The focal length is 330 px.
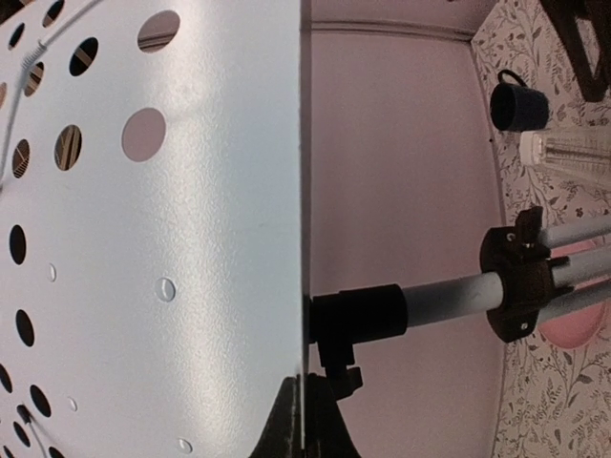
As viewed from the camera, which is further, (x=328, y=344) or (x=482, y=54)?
(x=482, y=54)

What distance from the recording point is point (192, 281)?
9.8cm

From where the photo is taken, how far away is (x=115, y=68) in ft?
0.346

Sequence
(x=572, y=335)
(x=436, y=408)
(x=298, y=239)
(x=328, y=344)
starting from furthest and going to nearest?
1. (x=436, y=408)
2. (x=572, y=335)
3. (x=328, y=344)
4. (x=298, y=239)

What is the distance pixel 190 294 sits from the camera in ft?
0.323

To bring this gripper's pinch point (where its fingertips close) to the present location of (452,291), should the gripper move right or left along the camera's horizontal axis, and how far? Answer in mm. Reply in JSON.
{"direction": "right", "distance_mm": 73}

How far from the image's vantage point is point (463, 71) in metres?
0.708

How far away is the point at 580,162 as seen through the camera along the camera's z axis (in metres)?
0.265

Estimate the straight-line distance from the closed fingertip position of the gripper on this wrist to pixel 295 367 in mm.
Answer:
8

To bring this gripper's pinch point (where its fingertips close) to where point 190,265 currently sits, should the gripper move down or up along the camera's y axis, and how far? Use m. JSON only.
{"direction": "up", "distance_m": 0.039}

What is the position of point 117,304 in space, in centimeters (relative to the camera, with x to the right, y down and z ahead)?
(-6.7, 2.9, 10.3)

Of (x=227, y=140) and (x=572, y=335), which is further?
(x=572, y=335)

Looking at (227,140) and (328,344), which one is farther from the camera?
(328,344)

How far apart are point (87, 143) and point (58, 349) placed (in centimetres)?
9.2

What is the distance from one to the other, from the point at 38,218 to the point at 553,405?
71.8cm

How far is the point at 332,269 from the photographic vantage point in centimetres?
66.0

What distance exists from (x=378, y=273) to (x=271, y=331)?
1.930 feet

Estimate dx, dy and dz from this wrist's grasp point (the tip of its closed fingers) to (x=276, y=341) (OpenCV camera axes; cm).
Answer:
(-0.8, -1.6, 0.1)

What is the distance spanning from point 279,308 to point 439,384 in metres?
0.687

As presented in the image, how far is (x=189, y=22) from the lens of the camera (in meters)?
0.100

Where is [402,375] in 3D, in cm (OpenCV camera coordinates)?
(21.3, 32.2, 62.3)

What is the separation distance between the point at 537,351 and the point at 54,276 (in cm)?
70.5

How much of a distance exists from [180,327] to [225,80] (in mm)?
83

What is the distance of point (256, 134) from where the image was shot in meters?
0.096

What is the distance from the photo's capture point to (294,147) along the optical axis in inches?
3.72

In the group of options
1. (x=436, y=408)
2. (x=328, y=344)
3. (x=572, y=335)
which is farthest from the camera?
(x=436, y=408)

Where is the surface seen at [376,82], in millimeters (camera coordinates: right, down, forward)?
(176, -338, 712)
